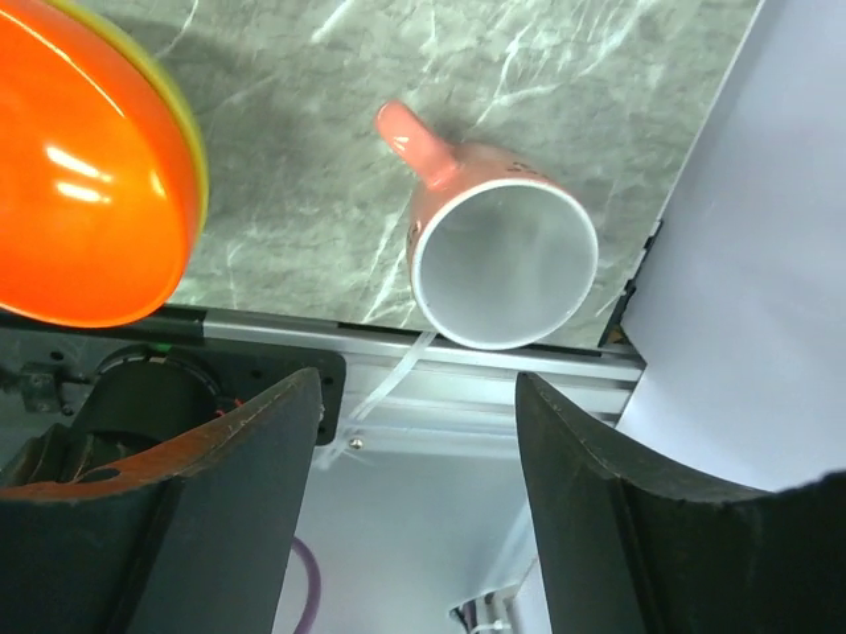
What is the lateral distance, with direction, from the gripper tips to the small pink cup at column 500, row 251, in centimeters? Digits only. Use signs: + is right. 3.5
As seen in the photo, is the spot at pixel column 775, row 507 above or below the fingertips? below
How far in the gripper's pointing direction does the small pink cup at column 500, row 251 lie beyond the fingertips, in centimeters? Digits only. 9.5
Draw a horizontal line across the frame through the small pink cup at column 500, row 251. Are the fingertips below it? yes
